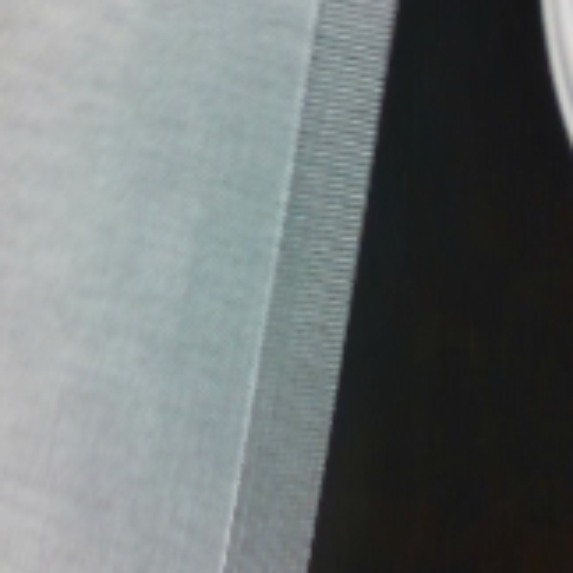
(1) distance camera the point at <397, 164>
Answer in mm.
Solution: The depth is 459 mm.
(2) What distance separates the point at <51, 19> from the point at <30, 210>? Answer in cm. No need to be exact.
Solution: 7 cm
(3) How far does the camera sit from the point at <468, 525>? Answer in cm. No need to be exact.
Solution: 44 cm or so.
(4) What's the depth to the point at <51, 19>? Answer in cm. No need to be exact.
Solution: Somewhere near 49 cm.
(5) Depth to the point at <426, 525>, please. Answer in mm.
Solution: 439 mm from the camera.
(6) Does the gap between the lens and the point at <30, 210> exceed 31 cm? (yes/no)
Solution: Yes.
